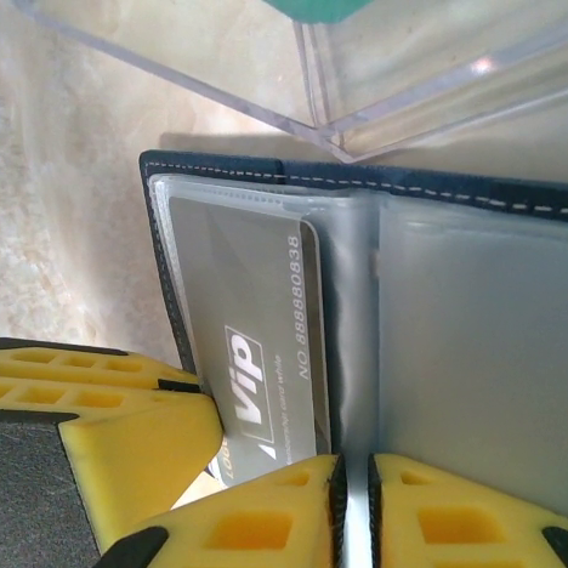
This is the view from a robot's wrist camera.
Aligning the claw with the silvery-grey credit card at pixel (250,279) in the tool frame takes 2.1 cm to the left and 3.3 cm up.
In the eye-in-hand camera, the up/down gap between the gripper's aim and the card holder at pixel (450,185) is 5.7 cm up.
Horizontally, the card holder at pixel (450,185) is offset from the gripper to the right.
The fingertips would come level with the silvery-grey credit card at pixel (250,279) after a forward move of 2.1 cm.
